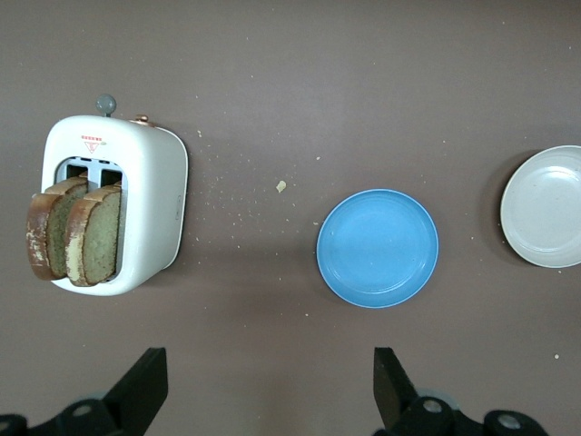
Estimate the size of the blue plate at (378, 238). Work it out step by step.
True span ≈ 19.8 cm
Opposite edges: (317, 248), (438, 248)
Span in pixels = 438 − 317 = 121 px
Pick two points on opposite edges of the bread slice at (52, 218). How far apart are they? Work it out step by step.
True span ≈ 10.7 cm
Opposite edges: (38, 277), (62, 181)
Span in pixels = √((62 − 38)² + (277 − 181)²) = 99 px
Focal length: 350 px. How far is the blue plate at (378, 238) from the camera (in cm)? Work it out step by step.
Depth = focal length × true span / span in pixels = 350 × 19.8 / 121 = 57.3 cm
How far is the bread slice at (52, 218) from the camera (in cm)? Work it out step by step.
Depth = focal length × true span / span in pixels = 350 × 10.7 / 99 = 37.8 cm
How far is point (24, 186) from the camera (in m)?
0.580
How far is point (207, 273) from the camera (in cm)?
60.2
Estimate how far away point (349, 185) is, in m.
0.580
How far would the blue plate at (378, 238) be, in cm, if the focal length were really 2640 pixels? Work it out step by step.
Depth = focal length × true span / span in pixels = 2640 × 19.8 / 121 = 432.0 cm
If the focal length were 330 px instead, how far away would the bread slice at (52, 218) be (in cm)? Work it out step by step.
Depth = focal length × true span / span in pixels = 330 × 10.7 / 99 = 35.7 cm
